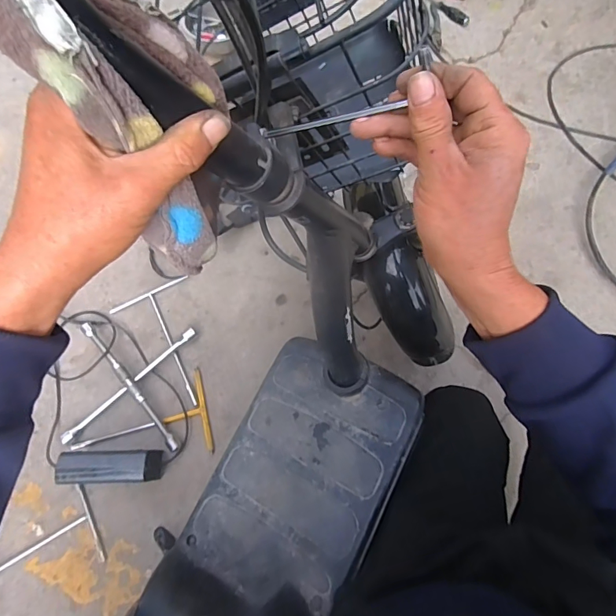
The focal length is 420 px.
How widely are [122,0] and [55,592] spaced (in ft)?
3.30

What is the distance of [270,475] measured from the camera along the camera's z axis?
0.65m

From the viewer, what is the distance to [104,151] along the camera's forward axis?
8.07 inches

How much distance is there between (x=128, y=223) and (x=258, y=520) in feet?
1.78

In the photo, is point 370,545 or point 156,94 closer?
point 156,94

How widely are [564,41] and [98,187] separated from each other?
56.14 inches

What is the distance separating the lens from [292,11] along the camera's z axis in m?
0.52

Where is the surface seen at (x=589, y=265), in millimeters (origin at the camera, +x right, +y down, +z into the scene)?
(658, -105, 974)

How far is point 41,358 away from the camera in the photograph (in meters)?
0.24

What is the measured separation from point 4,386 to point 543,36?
1487 millimetres

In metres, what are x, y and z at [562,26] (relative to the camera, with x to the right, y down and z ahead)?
(0.730, -0.812, 1.142)

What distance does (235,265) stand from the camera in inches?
40.27

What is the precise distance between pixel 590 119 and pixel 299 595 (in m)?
1.25

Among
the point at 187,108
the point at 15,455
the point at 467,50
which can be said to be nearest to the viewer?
the point at 187,108

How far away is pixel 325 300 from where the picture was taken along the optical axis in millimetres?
484

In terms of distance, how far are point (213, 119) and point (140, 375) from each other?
825 mm

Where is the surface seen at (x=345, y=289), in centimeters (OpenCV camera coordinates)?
(4.4, -2.5, 49.4)

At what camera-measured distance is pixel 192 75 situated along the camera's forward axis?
226 millimetres

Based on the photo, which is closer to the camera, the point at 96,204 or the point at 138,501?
the point at 96,204

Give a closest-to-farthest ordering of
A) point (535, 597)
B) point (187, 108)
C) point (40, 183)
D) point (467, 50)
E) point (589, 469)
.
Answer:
point (40, 183) → point (187, 108) → point (589, 469) → point (535, 597) → point (467, 50)

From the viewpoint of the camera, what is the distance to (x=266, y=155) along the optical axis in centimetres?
28.7

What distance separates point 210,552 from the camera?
629 millimetres

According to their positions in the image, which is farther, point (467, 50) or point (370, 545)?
point (467, 50)
